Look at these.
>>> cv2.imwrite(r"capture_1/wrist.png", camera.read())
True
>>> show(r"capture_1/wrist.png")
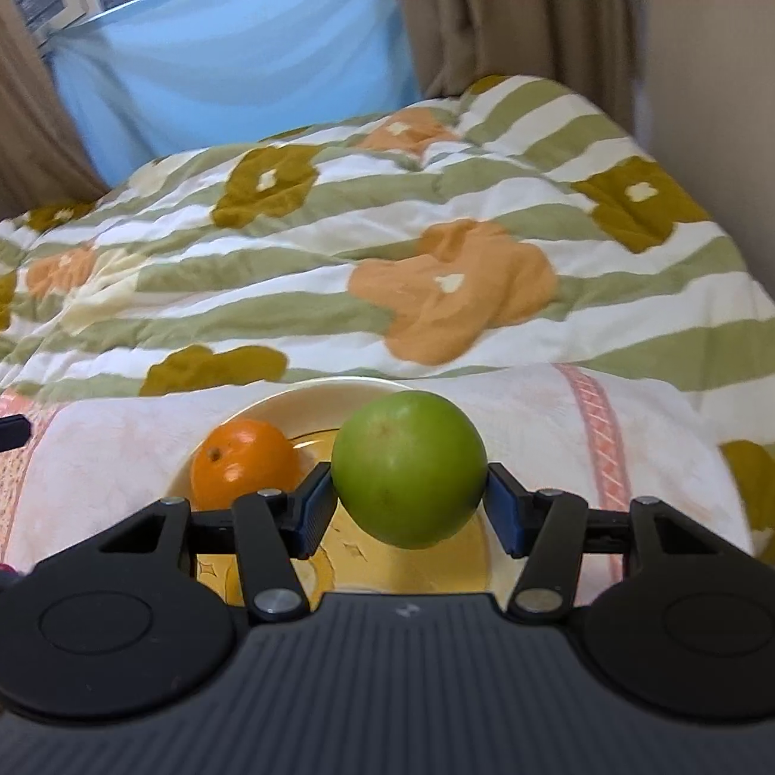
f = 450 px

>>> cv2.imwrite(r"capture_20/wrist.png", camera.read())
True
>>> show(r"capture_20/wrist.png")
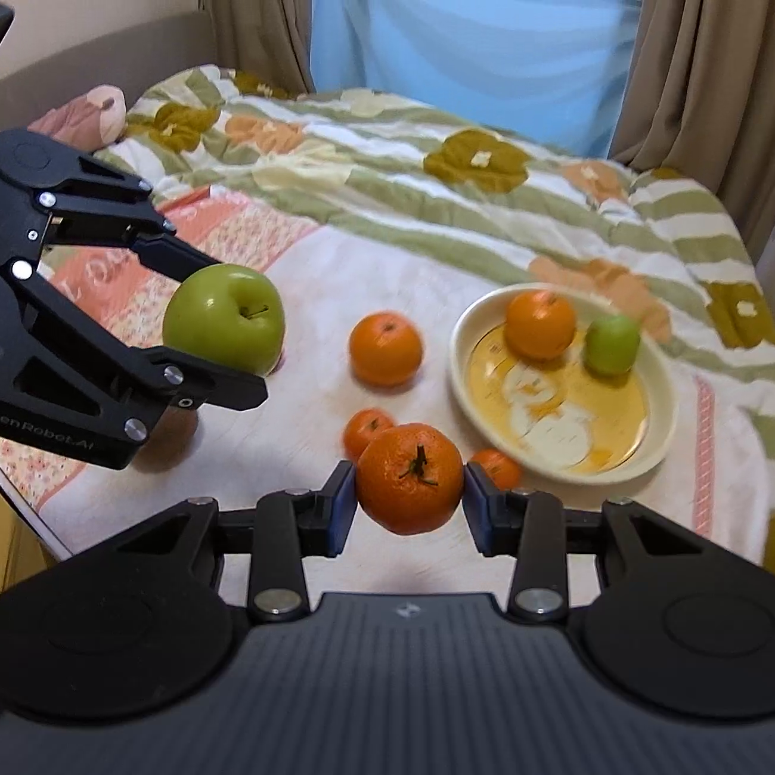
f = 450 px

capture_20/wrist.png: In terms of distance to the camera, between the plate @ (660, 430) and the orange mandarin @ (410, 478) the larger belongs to the plate.
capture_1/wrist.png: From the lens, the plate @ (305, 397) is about 24 centimetres away.
